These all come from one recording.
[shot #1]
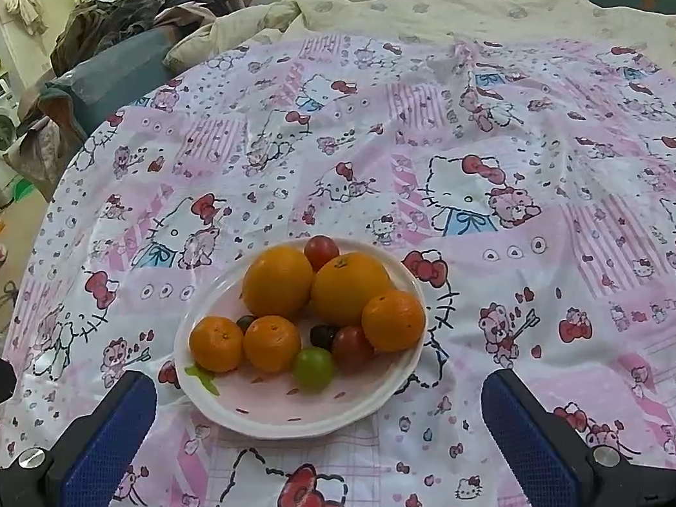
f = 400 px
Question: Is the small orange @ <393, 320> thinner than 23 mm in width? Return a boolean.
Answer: false

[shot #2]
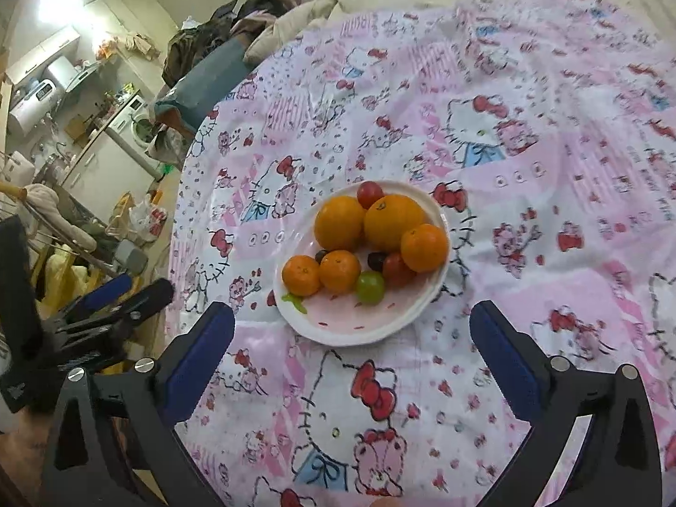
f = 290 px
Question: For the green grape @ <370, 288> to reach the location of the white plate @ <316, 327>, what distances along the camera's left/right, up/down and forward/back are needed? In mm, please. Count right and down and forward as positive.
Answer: -52, +39, -5

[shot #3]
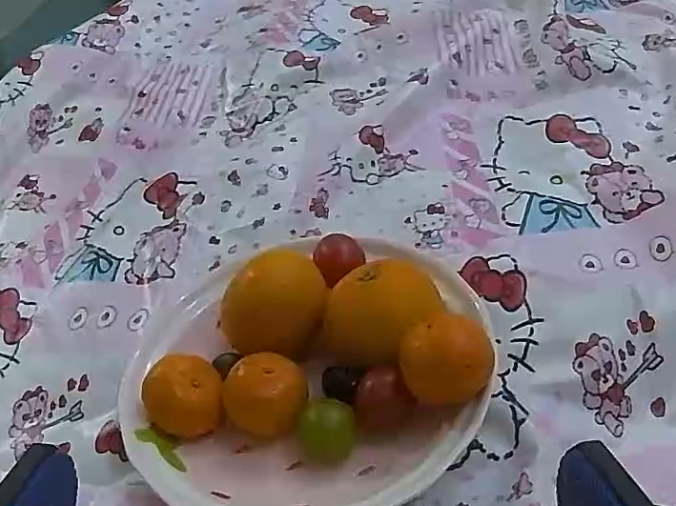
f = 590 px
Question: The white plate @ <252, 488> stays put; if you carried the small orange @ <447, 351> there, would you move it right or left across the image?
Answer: left

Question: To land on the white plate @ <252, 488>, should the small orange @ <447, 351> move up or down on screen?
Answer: down

